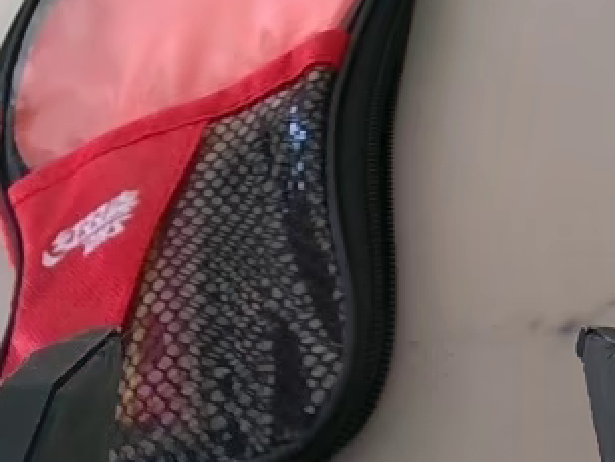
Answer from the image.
Camera-to-red case located at (x=198, y=166) range? In centimeters, please.
22.3cm
What depth does the camera see the spot at pixel (x=497, y=21) at? In centimeters, please.
22.8cm
Please report the distance between the lens and the spot at pixel (x=224, y=297). In centimeters, please.
19.8cm
How much farther away does the spot at pixel (x=140, y=13) sit than the spot at pixel (x=595, y=101)? In centimeters, please.
10.1cm
Given the spot at pixel (x=329, y=216) and the spot at pixel (x=99, y=136), return the one farther from the camera.
The spot at pixel (x=99, y=136)
camera to the spot at pixel (x=208, y=354) distance pls
In centimeters, please.
19.1cm
Roughly how far is the red case located at (x=198, y=166) from the spot at pixel (x=497, y=21) in the actual scene? In centimeters, please.
9.2cm
